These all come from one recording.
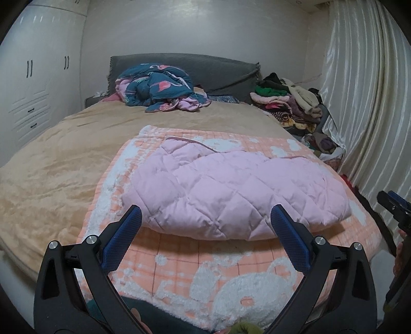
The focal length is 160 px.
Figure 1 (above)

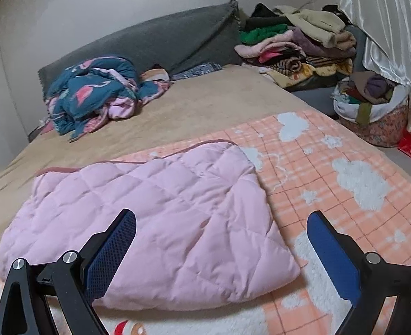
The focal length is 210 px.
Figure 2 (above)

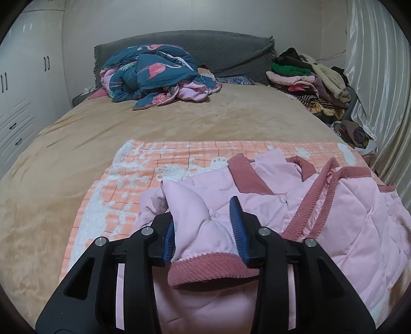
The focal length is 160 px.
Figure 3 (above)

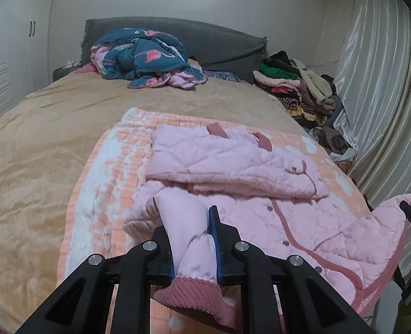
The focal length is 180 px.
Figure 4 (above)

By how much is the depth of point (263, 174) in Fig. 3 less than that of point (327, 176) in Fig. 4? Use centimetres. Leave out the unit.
27.5
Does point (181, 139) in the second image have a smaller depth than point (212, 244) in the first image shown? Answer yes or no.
no
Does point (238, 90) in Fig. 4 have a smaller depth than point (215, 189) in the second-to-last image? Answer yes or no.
no
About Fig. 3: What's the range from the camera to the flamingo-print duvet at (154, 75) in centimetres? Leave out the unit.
78.3
